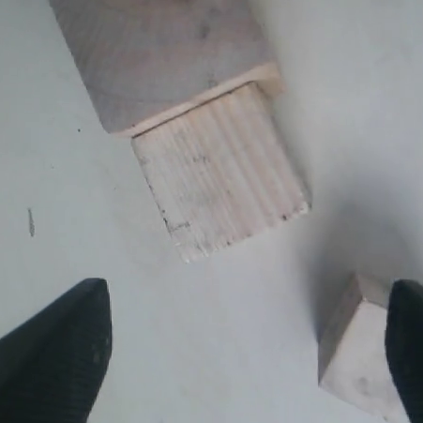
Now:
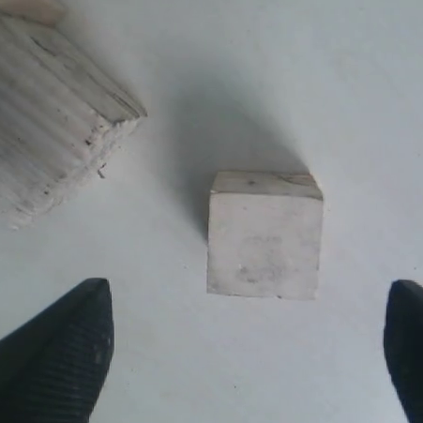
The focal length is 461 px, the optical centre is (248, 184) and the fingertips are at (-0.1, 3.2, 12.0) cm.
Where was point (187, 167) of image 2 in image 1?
[325, 258]
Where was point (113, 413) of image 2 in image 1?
out of view
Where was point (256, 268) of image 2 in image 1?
[374, 384]
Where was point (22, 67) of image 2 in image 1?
[261, 138]
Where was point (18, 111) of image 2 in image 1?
[240, 169]
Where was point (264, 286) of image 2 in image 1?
[375, 403]
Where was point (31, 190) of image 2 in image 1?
[217, 236]
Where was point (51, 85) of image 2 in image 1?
[277, 160]
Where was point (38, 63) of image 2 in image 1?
[276, 139]
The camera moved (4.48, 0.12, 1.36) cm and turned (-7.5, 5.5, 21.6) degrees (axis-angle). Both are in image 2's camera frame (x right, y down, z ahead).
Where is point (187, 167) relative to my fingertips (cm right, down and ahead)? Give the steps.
Same point in image 1: (325, 258)
Lens distortion: small
With the camera's turn undone = (325, 258) rotated by (7.5, -5.5, -21.6) degrees = (291, 173)
Disparity in x = 291 - 187 = 104 px
Pixels from centre = 291 - 248 = 43 px
Depth = (focal length * move right - pixels from centre * move ahead) / disparity = (461 * 4.48 - 43 * 1.36) / 104 = (2065.28 - 58.48) / 104 = 2006.8 / 104 = 19.3 cm
Right of the camera = (x - centre x) * depth / focal length = (187 - 248) * 19.3 / 461 = -2.6 cm
Down from the camera = (y - centre y) * depth / focal length = (167 - 184) * 19.3 / 461 = -0.7 cm
From the fingertips = (right, down, depth) - fingertips = (-2.6, -0.7, 19.3) - (-0.1, 3.2, 12.0) = (-2.5, -3.9, 7.3) cm
If I closed now, would that point be between the fingertips? no
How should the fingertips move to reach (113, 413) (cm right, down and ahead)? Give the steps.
Same point in image 1: out of view, so can't triangulate
Estimated depth: about 22.2 cm
Right of the camera: about -6.4 cm
Down from the camera: about 10.9 cm
From the fingertips = (right, down, depth) - fingertips = (-6.4, 10.9, 22.2) - (-0.1, 3.2, 12.0) = (-6.3, 7.7, 10.2) cm
If I closed now, would that point be between the fingertips? no
